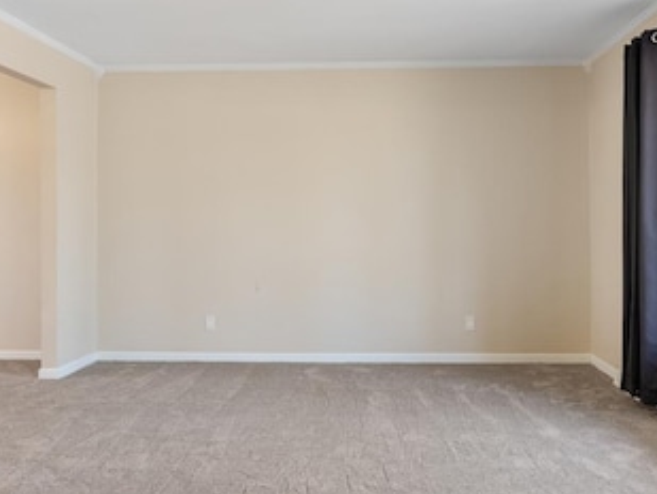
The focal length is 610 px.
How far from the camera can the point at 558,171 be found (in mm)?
5140

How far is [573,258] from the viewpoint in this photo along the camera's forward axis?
16.9 feet

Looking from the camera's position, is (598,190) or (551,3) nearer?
(551,3)

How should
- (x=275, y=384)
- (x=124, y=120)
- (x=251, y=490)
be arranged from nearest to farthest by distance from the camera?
(x=251, y=490)
(x=275, y=384)
(x=124, y=120)

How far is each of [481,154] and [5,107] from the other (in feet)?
13.6

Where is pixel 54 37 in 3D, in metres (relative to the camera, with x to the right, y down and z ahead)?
(-2.02, -1.56, 4.62)

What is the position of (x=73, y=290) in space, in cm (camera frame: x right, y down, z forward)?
(-205, 34, 509)

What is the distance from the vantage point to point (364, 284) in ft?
17.4

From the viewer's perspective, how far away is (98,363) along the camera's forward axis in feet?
17.6

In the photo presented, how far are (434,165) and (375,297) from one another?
4.08 feet

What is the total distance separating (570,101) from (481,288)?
1.77 m

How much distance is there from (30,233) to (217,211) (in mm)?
1652

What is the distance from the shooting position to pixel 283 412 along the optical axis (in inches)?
155

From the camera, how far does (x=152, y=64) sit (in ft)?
17.5

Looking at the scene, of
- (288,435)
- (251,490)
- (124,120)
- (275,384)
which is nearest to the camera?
(251,490)

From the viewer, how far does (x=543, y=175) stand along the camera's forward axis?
5151 mm

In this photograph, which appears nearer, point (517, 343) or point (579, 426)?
point (579, 426)

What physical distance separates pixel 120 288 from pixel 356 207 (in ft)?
7.15

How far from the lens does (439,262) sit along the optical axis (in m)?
5.23

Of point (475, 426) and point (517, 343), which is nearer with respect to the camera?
point (475, 426)

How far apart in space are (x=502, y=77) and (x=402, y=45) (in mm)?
1024

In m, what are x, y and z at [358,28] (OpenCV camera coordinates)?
(0.22, -1.55, 4.32)

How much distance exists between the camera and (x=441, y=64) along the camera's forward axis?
517 cm
